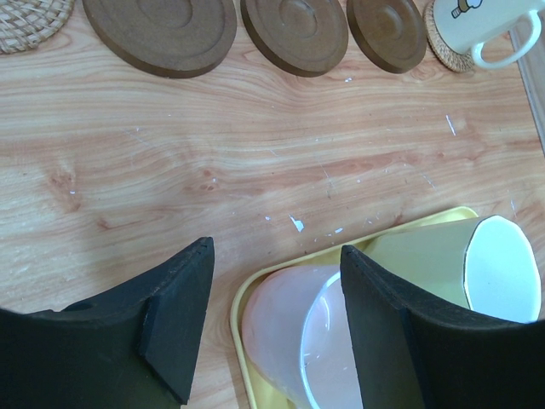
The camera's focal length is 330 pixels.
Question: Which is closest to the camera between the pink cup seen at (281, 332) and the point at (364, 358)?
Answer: The point at (364, 358)

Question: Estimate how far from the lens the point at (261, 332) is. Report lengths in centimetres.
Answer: About 19.8 centimetres

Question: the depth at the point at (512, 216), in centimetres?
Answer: About 42.8 centimetres

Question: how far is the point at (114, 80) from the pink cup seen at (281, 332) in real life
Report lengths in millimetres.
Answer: About 198 millimetres

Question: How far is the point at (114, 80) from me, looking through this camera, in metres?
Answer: About 0.226 metres

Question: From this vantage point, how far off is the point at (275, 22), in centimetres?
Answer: About 28.7 centimetres

